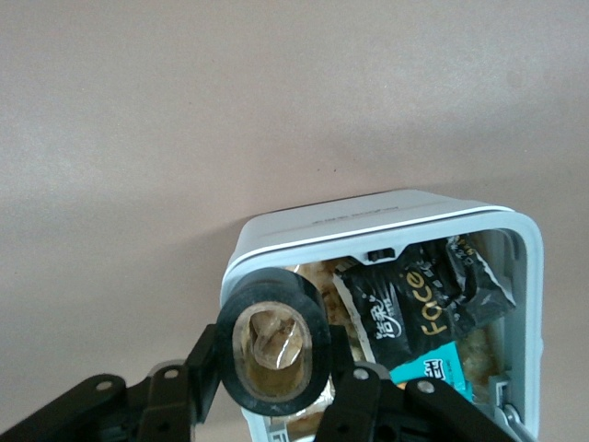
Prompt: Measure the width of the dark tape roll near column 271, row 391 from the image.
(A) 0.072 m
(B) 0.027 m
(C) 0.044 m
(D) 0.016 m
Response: C

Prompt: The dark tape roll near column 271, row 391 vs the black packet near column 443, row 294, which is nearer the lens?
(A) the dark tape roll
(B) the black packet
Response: A

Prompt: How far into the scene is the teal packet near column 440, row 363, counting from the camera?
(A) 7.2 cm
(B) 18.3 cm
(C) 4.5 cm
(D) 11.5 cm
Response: B

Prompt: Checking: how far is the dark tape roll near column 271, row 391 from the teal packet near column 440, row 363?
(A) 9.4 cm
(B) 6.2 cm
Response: A

